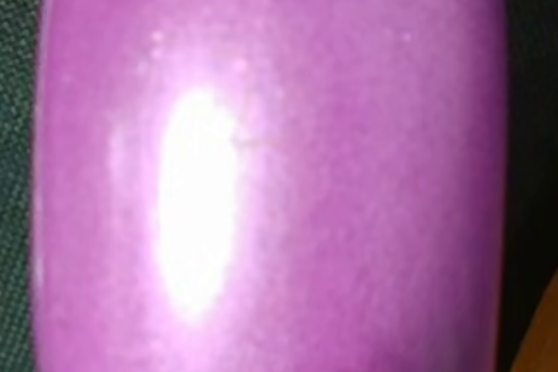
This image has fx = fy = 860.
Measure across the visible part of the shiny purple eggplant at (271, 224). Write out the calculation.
Physical size ≈ 4.7 cm
Edges: (33, 224), (500, 224)
Size in the image = 500 − 33 = 467 px
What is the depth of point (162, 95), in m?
0.077
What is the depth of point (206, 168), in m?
0.077
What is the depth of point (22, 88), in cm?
16.5
